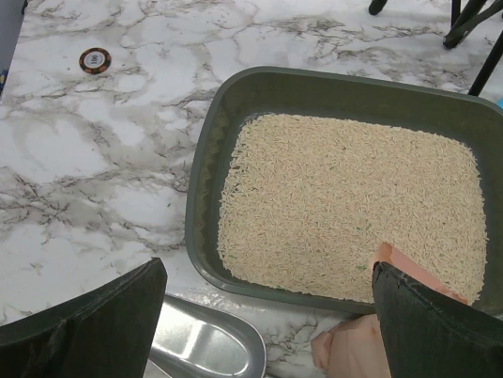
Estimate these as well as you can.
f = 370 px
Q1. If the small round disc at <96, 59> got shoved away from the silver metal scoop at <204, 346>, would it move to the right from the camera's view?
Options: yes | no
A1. no

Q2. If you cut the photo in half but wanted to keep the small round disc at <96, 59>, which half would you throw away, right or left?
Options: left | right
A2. right

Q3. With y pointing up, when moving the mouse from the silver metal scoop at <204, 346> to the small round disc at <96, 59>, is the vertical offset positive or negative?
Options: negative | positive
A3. positive

